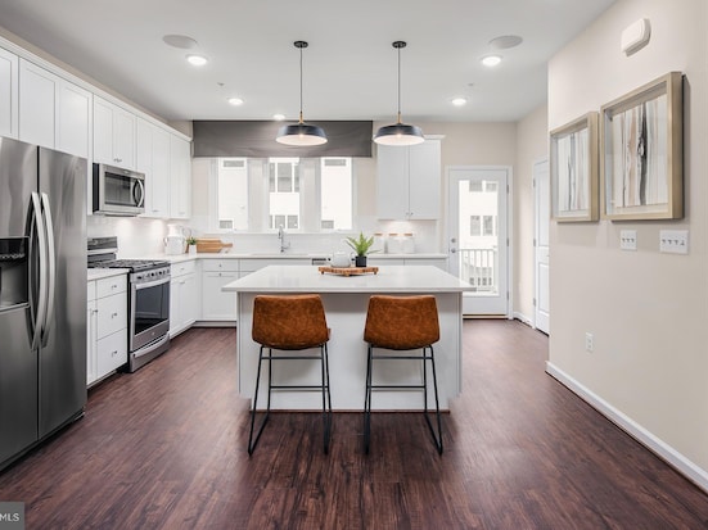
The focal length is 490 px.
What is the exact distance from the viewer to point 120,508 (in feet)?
7.02

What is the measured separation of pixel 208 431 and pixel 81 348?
3.24 ft

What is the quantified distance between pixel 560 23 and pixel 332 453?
132 inches

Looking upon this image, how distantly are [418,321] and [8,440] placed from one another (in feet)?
7.24

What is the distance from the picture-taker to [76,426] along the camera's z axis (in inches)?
120

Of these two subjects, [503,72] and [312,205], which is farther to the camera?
[312,205]

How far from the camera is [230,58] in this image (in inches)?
168

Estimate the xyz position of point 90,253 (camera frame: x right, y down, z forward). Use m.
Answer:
(-2.48, -0.11, 4.54)

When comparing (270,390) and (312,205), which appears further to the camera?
(312,205)

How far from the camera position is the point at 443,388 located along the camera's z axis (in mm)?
3256

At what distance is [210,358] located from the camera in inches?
186

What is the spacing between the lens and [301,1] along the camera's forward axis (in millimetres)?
3243

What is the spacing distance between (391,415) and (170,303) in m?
3.03

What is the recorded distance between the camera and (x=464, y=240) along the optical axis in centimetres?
685

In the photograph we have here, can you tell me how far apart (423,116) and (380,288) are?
4.13 m

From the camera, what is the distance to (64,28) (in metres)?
3.66

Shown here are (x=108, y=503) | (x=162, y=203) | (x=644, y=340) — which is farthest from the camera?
(x=162, y=203)

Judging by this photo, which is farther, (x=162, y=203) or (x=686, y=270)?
(x=162, y=203)

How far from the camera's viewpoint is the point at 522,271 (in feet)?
21.9

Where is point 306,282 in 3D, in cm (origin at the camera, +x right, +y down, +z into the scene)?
(-31, 12, 318)

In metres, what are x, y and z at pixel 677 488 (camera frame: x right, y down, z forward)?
(1.55, 1.07, 2.33)

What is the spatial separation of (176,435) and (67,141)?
2534 mm

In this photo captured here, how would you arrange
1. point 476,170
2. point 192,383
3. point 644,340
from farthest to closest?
point 476,170 > point 192,383 > point 644,340
